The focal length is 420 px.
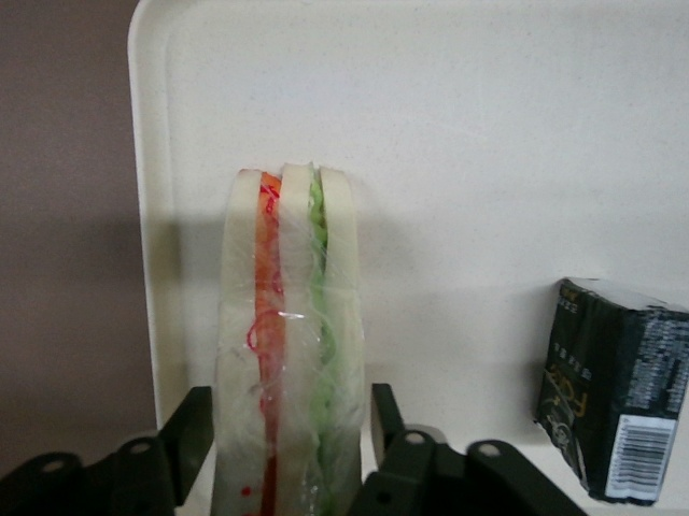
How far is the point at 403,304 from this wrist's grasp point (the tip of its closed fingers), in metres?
0.060

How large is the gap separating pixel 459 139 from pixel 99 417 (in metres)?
0.223

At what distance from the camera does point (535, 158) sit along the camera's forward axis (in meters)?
0.184

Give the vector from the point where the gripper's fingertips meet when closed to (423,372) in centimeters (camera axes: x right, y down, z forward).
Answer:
(4.9, 0.0, 3.8)

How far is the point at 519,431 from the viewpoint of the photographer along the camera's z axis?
205 millimetres

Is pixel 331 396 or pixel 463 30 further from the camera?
pixel 463 30

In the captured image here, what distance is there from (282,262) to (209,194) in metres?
0.068

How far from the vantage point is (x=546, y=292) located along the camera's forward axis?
19.4cm

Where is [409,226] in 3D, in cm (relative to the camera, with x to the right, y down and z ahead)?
(2.8, -1.7, 19.1)

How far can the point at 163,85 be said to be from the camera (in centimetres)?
18.2

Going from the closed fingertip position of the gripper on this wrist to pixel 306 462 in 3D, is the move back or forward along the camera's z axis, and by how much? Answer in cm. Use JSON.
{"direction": "back", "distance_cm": 4.4}

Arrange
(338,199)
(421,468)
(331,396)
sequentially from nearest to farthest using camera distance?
(421,468) → (331,396) → (338,199)

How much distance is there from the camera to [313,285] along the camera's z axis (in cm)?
14.5

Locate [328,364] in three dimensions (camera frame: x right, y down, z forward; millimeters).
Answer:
(-6, 33, 134)

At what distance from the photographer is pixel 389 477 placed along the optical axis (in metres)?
0.091

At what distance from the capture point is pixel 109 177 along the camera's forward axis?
193mm

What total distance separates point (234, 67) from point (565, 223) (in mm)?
163

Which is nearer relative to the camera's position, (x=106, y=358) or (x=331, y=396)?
(x=331, y=396)

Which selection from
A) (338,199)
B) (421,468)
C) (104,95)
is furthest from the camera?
(104,95)

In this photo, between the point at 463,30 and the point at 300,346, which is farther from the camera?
the point at 463,30

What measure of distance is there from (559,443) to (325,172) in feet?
0.499

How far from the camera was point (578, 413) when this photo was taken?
162mm

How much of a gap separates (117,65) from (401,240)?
0.149 meters

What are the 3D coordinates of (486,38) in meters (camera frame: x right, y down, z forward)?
(0.059, -0.096, 0.177)

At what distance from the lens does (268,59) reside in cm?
18.1

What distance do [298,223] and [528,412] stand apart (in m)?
0.147

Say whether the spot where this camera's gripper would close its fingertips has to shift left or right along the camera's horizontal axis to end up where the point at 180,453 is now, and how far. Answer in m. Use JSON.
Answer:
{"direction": "left", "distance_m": 0.036}
